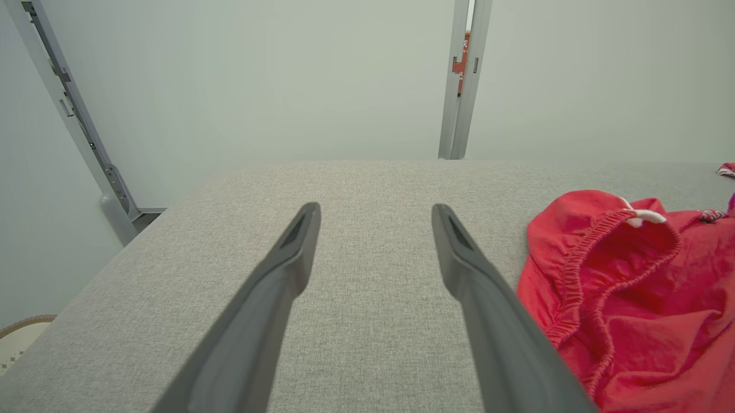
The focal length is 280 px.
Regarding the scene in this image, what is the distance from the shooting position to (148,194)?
889 mm

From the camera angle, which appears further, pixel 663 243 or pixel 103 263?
pixel 103 263

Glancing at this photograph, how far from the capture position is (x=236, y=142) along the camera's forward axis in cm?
79.1

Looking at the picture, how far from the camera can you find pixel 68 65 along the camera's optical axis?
680 millimetres

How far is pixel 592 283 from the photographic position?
0.654ft

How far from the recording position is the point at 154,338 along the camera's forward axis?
0.697 feet

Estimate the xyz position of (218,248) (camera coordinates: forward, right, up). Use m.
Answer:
(0.299, -0.160, -0.054)

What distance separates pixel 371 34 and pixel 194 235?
574 mm

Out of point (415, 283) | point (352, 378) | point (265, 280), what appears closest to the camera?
point (265, 280)

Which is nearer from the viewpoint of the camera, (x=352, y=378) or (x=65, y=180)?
(x=352, y=378)

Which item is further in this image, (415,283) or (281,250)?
(415,283)

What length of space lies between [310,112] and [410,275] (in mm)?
603

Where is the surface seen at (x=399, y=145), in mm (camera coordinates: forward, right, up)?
(787, 90, 147)

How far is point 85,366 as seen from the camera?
0.20m

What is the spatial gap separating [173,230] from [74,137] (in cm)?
48.5

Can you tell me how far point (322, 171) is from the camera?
0.45 m

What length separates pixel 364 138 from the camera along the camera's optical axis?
0.78 metres

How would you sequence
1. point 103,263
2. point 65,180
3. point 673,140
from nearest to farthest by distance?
point 65,180
point 103,263
point 673,140

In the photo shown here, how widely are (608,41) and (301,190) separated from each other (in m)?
0.80

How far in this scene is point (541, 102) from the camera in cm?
71.6

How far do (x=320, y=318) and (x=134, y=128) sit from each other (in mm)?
884

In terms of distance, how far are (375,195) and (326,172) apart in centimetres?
11.0

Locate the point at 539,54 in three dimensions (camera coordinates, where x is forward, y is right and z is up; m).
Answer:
(0.657, 0.413, 0.345)
